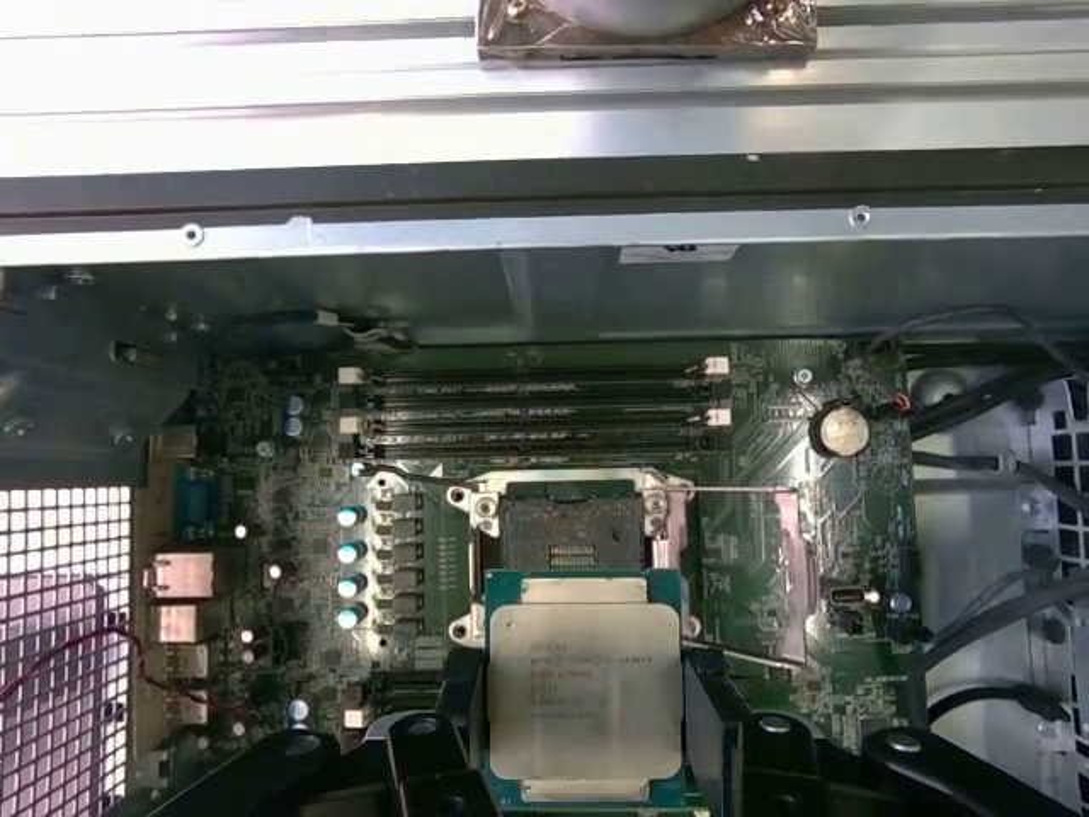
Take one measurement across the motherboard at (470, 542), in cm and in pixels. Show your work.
Real size ≈ 30.5 cm
Edge pixels: (169, 541), (914, 544)
Size in the image = √((914 - 169)² + (544 - 541)²) = 745 px
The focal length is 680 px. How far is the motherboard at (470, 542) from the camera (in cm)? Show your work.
Depth = focal length × real size / size in the image = 680 × 30.5 / 745 = 27.8 cm
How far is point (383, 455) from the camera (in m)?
0.28
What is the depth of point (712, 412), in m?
0.27
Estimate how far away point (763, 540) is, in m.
0.28
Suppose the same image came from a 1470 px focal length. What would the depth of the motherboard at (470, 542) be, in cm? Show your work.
Depth = focal length × real size / size in the image = 1470 × 30.5 / 745 = 60.2 cm
